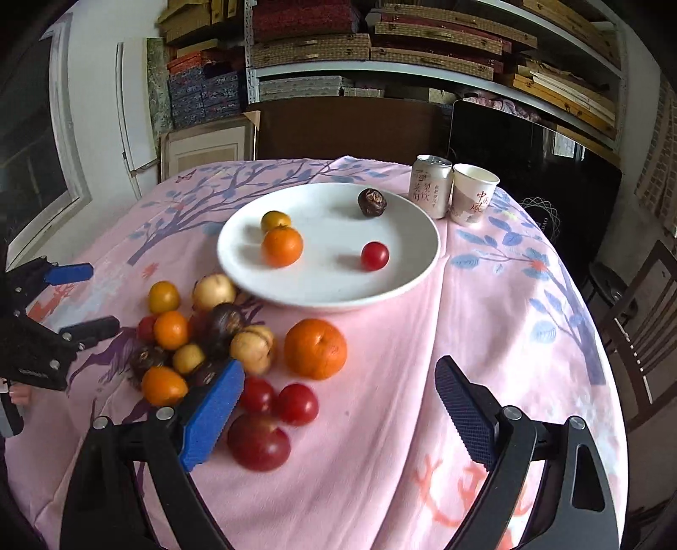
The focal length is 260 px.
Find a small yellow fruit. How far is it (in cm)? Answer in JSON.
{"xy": [275, 220], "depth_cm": 29.5}
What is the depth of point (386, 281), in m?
0.262
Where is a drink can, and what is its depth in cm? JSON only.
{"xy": [430, 186], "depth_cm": 33.5}
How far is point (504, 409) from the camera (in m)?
0.067
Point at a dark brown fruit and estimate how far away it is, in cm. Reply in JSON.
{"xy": [371, 202], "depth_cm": 33.8}
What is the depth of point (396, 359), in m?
0.205
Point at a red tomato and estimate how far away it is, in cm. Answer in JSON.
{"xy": [375, 255], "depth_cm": 26.2}
